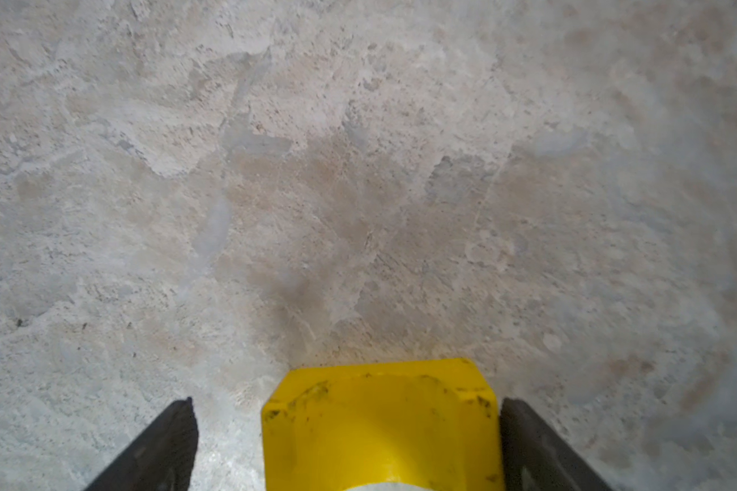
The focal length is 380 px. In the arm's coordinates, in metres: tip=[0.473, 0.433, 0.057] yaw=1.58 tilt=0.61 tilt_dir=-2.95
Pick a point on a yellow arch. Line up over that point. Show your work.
Yellow arch: at (358, 425)
Where the gripper would land: (343, 411)
Gap right in the picture ~ 0.004 m
Gap up in the picture ~ -0.003 m
Picture right, in the arm's axes = (cos(yaw), sin(yaw)) = (cos(1.58), sin(1.58)) = (-0.009, 1.000)
Picture up, in the arm's axes = (-sin(yaw), cos(yaw)) = (-1.000, -0.009)
Move = gap right * picture right + gap up * picture up = 0.004 * (-0.009, 1.000) + (-0.003) * (-1.000, -0.009) = (0.003, 0.004) m
New position = tip + move = (0.473, 0.433) + (0.003, 0.004) = (0.476, 0.437) m
Length of the move = sqrt(0.003**2 + 0.004**2) = 0.005 m
Lined up before the move (within 0.02 m)? 0.005 < 0.02, so yes
